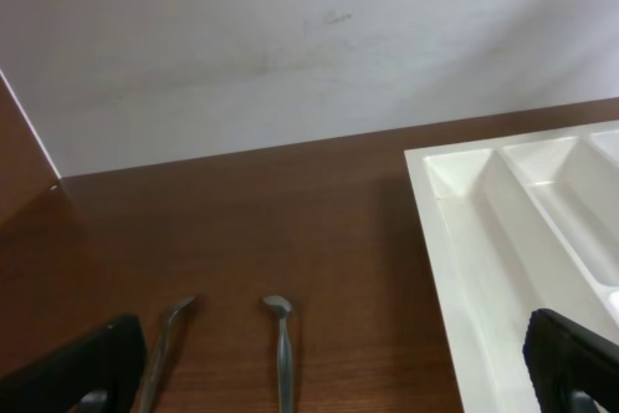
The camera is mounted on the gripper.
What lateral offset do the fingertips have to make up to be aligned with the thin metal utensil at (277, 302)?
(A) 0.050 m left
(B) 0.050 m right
A
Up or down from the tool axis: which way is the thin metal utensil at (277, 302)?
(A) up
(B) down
B
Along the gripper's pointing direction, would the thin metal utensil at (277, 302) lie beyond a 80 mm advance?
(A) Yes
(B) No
A
